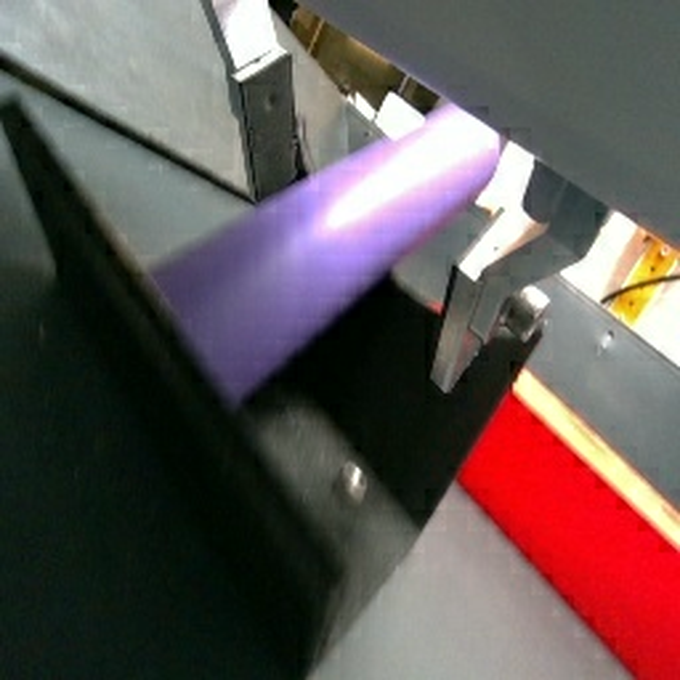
How far apart are the surface at x=455, y=527 and the peg at x=320, y=253 in real space, point to point in cm? A rough figure will do.
13 cm.
Distance of the peg at x=320, y=253 from the lens in cm? A rough figure will do.
11 cm.
Taking 7 cm as the threshold, is the surface at x=391, y=548 beyond it from the camera? Return a boolean.
True
